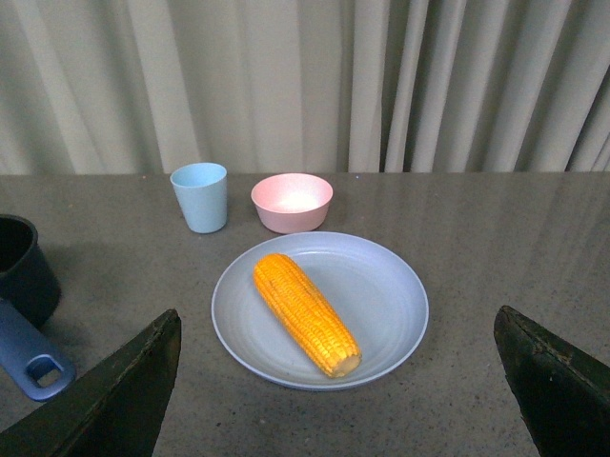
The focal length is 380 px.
What depth would a depth sensor at the camera report for point (441, 435) in inches? Round it. Leave out the unit.
12
whether point (461, 19) is farther from the viewer than point (106, 367)
Write 1 for yes and 0 for no.
1
Farther one, point (397, 115) or point (212, 378)?
point (397, 115)
Between point (111, 221) and point (116, 429), what's closest to the camera?
point (116, 429)
Give me the direct distance from point (441, 435) to point (116, 429). Use inches. Round it. Leave out the unit.
12
